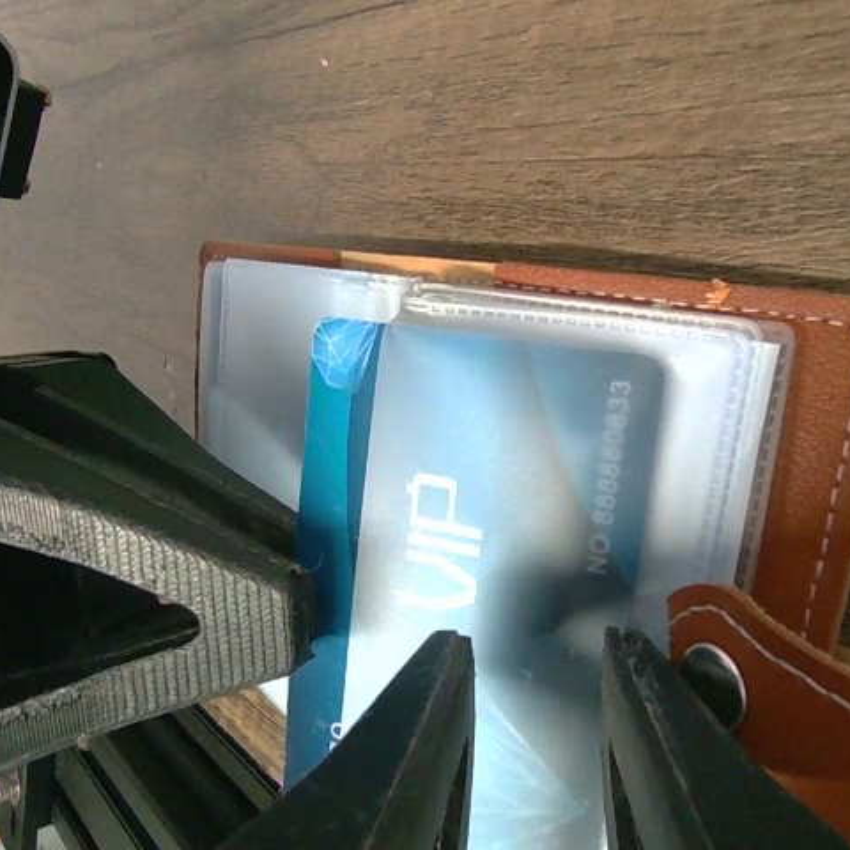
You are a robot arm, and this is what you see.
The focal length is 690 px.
**What lateral correction lines the TCP up with the blue credit card at <486, 459> in cm? Use a full sentence.**
The horizontal offset in the image from the tool tip to the blue credit card at <486, 459> is 0.8 centimeters to the left.

**From the gripper's perspective, how far above or below its aim is the blue credit card at <486, 459> in cm? Use a full sentence.**
The gripper's vertical error to the blue credit card at <486, 459>, expressed in its own frame, is 2.4 centimeters up.

**What forward advance puts the fingertips level with the blue credit card at <486, 459> in cm? Use a full sentence.**
The approach depth from the fingertips to the blue credit card at <486, 459> is about 1.7 centimeters.

